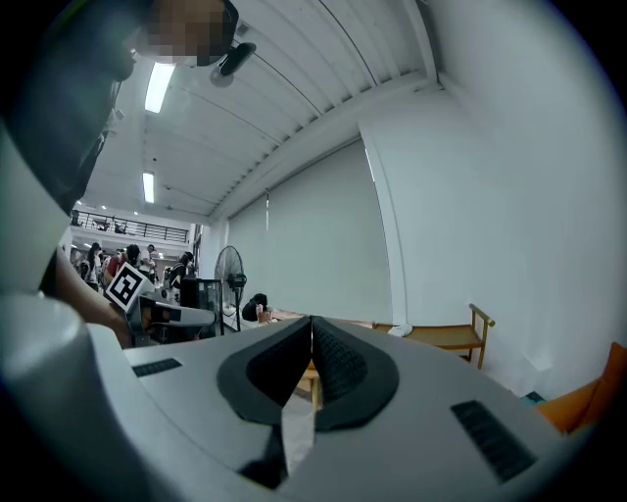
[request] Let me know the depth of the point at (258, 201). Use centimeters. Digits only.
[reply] 263.8
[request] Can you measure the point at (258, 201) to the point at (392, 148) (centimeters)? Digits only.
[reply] 234.6
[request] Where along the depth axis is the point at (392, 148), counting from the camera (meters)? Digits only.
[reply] 1.030
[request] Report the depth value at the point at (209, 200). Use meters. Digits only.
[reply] 3.094
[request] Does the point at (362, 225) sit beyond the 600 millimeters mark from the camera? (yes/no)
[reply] yes
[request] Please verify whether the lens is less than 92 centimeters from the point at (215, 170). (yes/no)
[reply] no
